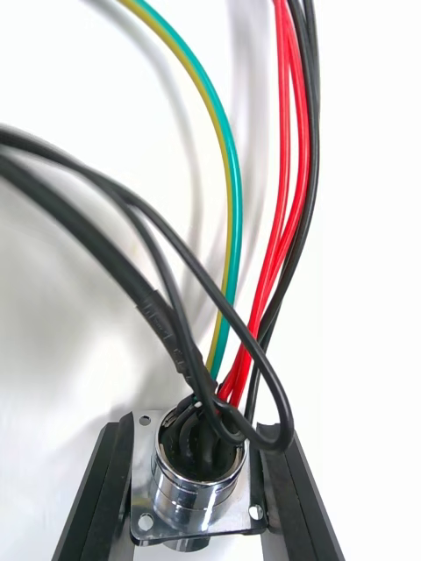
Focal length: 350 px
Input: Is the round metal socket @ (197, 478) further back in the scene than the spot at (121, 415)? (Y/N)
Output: N
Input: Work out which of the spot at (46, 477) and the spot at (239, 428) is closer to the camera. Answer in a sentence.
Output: That would be the spot at (239, 428).
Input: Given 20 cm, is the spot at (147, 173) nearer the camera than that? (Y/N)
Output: Y
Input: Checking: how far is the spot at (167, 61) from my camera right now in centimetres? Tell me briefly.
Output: Roughly 10.5 cm.
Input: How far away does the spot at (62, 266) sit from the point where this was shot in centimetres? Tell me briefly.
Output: About 10.1 cm.
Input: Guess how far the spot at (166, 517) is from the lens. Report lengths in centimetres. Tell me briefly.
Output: 8.7 cm, roughly.
